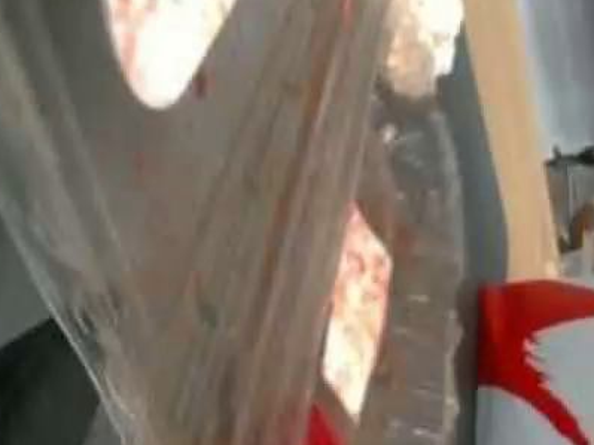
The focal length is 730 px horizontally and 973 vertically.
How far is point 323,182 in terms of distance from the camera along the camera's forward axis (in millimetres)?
230

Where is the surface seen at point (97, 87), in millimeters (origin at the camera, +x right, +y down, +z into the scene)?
(-41, -21, 155)

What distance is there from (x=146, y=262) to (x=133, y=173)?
1.5 centimetres

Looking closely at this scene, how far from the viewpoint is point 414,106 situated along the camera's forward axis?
11.73 inches

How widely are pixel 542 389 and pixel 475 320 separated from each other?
7.1 cm

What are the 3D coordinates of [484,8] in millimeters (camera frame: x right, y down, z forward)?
(144, -121, 563)

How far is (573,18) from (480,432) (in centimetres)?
309.7

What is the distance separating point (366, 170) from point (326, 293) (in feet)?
0.199

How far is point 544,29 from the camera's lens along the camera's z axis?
127.78 inches

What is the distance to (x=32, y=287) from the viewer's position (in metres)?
0.135

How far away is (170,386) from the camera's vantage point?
163 mm

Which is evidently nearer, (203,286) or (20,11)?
(20,11)

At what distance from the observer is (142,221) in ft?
0.536

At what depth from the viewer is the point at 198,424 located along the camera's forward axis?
0.163 metres

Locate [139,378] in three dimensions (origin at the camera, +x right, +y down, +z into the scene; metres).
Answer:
(-0.033, 0.025, 0.155)

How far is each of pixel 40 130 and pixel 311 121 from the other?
0.109m

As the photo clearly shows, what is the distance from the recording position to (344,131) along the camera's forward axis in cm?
24.8

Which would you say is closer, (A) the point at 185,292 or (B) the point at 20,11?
(B) the point at 20,11

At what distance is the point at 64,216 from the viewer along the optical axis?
14.4 cm
